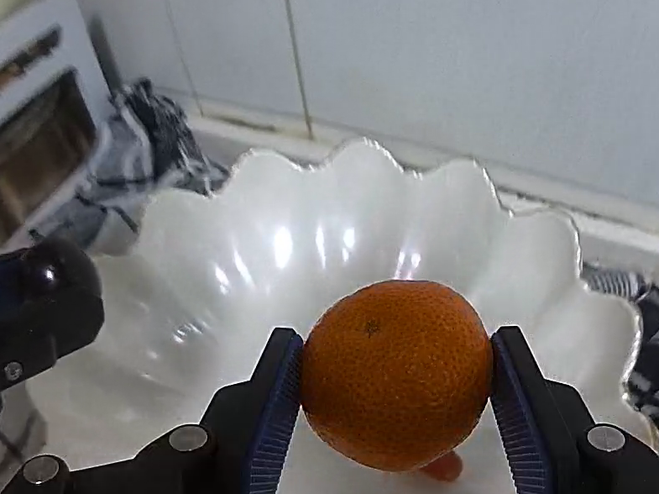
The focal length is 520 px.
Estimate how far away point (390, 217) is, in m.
0.297
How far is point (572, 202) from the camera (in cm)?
29.3
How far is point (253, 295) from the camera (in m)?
0.289
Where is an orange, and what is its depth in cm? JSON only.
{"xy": [394, 386], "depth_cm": 9.9}
